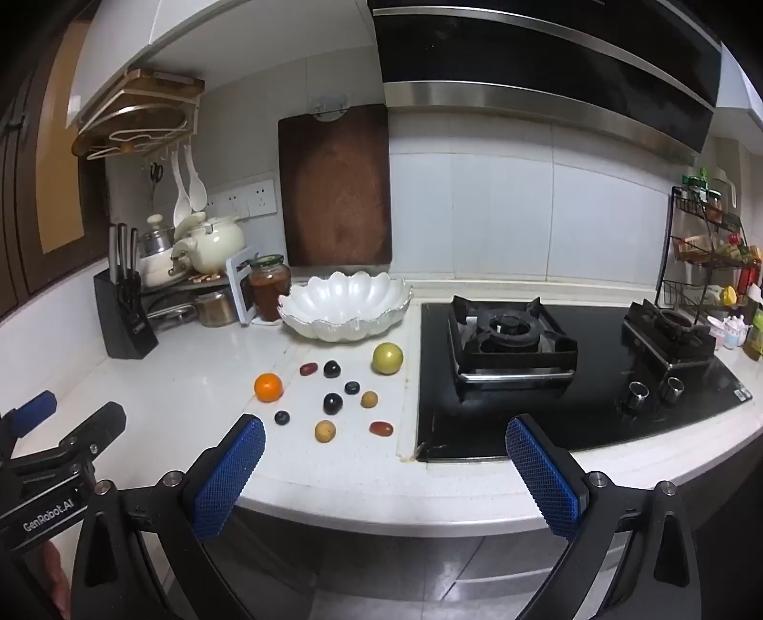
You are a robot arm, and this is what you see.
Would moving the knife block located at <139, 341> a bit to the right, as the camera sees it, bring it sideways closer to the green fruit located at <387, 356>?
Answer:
yes
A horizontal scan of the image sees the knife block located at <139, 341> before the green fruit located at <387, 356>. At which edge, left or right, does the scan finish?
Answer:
right
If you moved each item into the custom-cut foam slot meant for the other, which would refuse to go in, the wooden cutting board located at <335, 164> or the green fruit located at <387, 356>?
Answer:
the wooden cutting board
